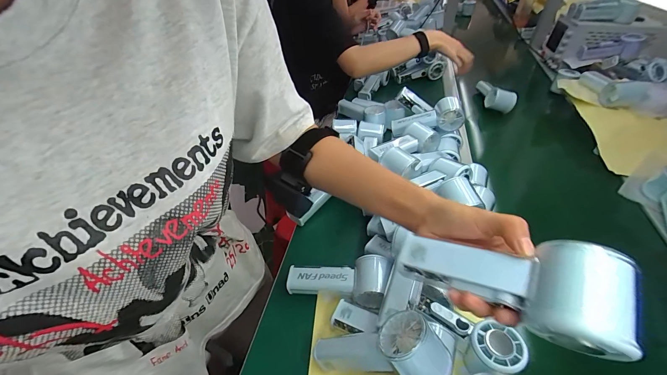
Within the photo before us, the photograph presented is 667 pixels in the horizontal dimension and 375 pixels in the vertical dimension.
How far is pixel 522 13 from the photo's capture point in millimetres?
1209

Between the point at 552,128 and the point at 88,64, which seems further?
the point at 552,128

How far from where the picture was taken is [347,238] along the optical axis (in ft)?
1.70

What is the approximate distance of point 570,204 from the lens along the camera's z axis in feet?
2.79

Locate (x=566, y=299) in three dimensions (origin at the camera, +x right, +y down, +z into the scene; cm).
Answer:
(15.0, 7.2, 19.1)

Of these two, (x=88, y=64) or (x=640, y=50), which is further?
(x=640, y=50)

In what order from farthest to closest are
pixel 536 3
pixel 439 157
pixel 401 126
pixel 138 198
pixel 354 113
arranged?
pixel 536 3 > pixel 354 113 > pixel 401 126 > pixel 439 157 > pixel 138 198

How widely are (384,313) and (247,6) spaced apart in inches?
13.68

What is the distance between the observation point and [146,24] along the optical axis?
171mm

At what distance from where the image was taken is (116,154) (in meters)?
0.17

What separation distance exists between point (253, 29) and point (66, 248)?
0.20 m

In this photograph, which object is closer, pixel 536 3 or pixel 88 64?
pixel 88 64

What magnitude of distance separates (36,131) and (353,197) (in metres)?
0.26

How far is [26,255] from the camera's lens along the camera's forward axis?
0.471 ft

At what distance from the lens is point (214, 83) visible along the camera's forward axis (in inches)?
8.10

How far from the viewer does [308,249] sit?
502mm

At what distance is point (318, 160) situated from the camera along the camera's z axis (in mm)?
357

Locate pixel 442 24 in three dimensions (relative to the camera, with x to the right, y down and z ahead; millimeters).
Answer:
(392, -588, 1067)

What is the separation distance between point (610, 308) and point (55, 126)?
32.8 centimetres

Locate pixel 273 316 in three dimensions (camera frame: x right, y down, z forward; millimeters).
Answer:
(-87, 186, 427)

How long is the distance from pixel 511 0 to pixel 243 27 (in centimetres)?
145.7

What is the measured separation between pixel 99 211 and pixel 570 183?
1020 millimetres

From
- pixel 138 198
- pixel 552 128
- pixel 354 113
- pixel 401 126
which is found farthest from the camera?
pixel 552 128
